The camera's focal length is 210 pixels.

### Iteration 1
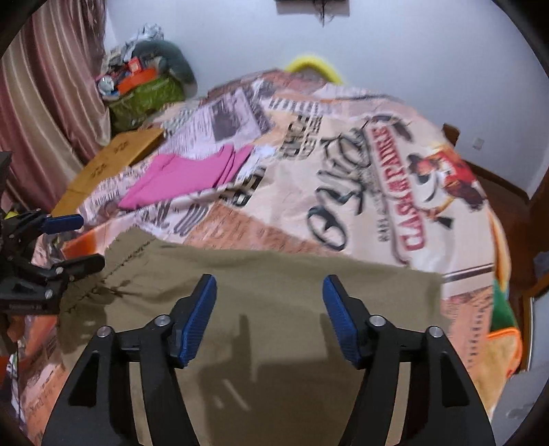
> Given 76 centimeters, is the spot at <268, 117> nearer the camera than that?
yes
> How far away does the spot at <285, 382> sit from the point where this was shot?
~13.2 centimeters
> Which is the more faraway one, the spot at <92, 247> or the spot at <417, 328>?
the spot at <92, 247>
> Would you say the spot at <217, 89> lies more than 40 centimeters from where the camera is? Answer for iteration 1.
yes
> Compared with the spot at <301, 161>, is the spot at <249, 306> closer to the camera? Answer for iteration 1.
yes

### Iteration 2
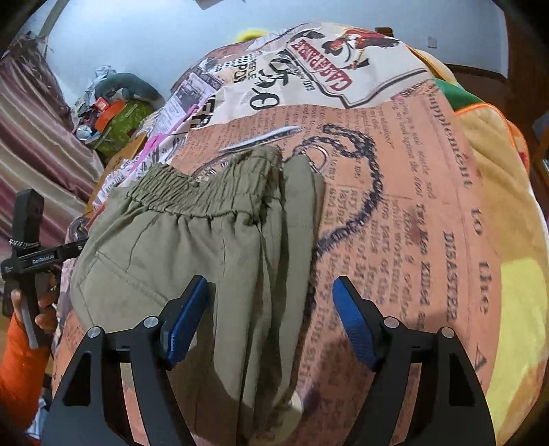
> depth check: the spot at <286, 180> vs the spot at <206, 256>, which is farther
the spot at <286, 180>
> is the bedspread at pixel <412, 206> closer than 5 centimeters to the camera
no
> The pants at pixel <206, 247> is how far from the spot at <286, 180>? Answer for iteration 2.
~7.6 centimeters
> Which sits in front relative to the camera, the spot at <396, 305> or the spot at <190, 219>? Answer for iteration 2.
the spot at <396, 305>
